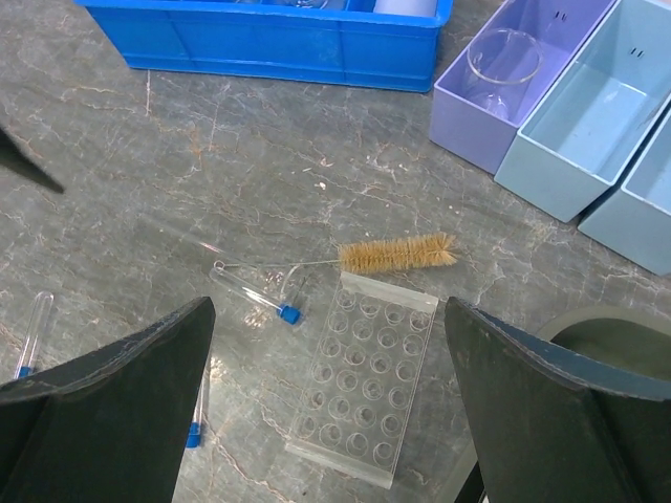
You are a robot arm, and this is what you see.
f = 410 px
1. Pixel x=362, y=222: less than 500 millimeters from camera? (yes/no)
yes
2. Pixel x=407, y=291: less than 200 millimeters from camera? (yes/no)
no
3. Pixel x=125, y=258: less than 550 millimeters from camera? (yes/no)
yes
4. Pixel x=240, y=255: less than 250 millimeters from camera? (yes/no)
no
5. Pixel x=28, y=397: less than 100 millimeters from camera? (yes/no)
yes
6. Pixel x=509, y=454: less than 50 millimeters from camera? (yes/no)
no
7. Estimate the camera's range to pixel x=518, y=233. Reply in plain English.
347 millimeters or so.
